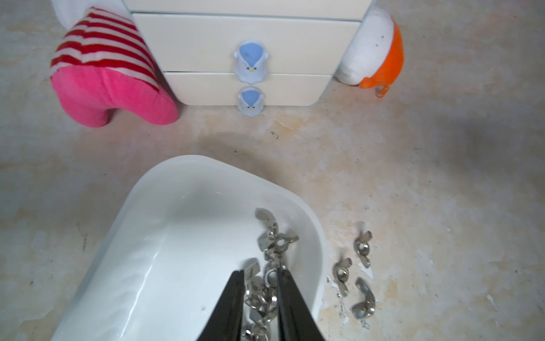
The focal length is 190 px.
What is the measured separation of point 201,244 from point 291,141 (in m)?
0.149

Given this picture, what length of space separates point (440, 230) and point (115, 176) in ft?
1.243

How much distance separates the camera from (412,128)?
0.830 ft

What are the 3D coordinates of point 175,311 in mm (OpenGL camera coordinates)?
(-88, -128, -186)

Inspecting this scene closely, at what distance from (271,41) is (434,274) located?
0.283m

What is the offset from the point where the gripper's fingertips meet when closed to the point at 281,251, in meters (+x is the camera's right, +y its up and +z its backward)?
(0.017, -0.031, -0.110)

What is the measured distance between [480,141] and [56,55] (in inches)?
19.05

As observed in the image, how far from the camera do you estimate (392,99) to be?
10.30 inches

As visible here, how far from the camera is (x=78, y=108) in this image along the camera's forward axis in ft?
0.617

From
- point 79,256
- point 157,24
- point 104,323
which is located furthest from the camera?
point 79,256

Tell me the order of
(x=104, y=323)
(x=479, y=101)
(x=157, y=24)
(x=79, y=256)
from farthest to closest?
(x=479, y=101) → (x=79, y=256) → (x=104, y=323) → (x=157, y=24)

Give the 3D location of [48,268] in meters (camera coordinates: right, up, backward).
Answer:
(-0.216, -0.091, -0.188)

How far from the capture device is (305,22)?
5.78 inches

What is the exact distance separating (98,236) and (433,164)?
0.396m

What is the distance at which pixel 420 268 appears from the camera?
0.212 m

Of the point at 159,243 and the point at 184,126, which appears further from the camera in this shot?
the point at 184,126

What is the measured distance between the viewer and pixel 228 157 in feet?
0.743

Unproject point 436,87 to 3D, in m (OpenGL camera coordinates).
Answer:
(0.246, 0.113, -0.272)

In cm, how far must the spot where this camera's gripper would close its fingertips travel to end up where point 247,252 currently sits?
11.3

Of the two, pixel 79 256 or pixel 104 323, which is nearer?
pixel 104 323

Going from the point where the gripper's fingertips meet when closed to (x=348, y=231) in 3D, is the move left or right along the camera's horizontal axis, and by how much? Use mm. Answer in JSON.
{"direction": "right", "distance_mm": 94}

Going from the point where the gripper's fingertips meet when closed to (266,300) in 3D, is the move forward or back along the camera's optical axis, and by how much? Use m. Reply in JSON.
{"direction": "forward", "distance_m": 0.091}

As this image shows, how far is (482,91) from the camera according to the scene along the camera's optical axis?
277 millimetres

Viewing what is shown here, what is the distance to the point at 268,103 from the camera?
0.785ft

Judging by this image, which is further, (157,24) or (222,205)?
(222,205)

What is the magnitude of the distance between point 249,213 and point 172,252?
8.6 cm

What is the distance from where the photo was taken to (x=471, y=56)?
0.292 meters
